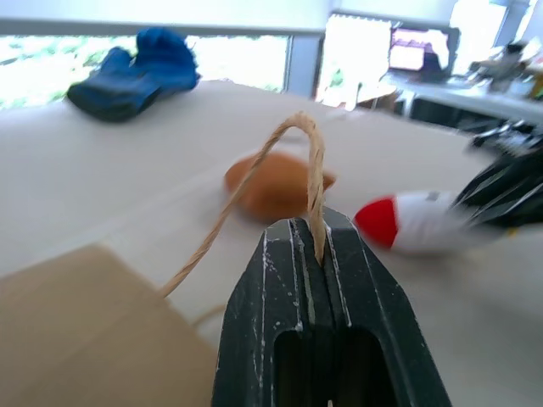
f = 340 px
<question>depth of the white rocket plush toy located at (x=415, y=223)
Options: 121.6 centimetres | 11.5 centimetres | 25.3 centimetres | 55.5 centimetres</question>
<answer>25.3 centimetres</answer>
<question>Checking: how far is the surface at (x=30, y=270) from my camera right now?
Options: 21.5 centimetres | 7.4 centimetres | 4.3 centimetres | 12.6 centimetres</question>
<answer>21.5 centimetres</answer>
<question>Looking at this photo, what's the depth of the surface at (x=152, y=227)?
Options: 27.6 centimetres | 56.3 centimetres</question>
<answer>27.6 centimetres</answer>
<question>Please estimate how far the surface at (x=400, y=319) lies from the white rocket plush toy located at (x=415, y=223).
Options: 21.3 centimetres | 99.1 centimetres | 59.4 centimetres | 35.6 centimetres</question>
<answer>21.3 centimetres</answer>
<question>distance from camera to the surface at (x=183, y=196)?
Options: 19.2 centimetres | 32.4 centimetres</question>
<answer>32.4 centimetres</answer>
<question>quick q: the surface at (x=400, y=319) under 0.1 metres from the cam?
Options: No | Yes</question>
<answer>Yes</answer>
